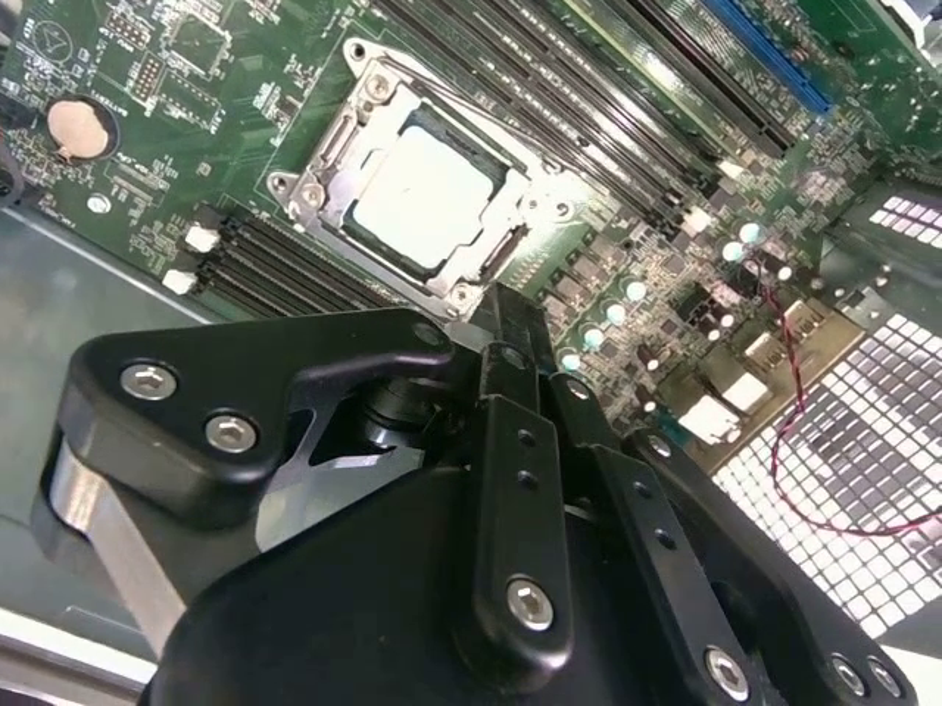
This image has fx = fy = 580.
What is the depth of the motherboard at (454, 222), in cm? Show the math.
Physical size ≈ 31.4 cm
Opposite edges: (58, 222), (833, 222)
Size in pixels = 833 - 58 = 775 px
Distance = focal length × physical size / size in pixels = 580 × 31.4 / 775 = 23.5 cm
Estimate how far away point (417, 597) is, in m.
0.066
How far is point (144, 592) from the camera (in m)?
0.066
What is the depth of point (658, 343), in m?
0.263
